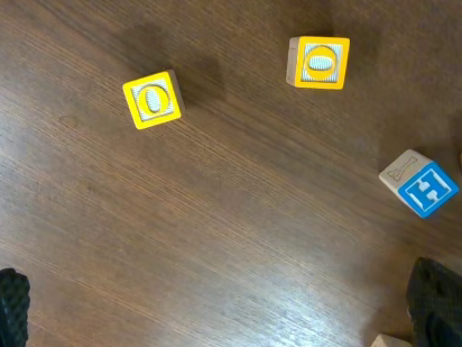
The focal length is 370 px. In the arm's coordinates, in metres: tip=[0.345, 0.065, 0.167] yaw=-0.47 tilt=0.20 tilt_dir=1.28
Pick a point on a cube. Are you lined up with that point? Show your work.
Cube: at (414, 176)
Going straight down, the gripper lands at: (214, 142)
Gap right in the image ≈ 0.132 m
Gap up in the image ≈ -0.013 m
Image right, in the arm's axes = (cos(yaw), sin(yaw)) = (cos(-0.47), sin(-0.47)) = (0.892, -0.453)
Image up, in the arm's axes = (-sin(yaw), cos(yaw)) = (0.453, 0.892)
Move = gap right * image right + gap up * image up = 0.132 * (0.892, -0.453) + (-0.013) * (0.453, 0.892) = (0.112, -0.071) m
Target = tip + move = (0.345, 0.065) + (0.112, -0.071) = (0.457, -0.006) m
Length of the move = sqrt(0.112^2 + (-0.071)^2) = 0.133 m
Lined up (within 0.02 m)? 0.133 >= 0.02, so no
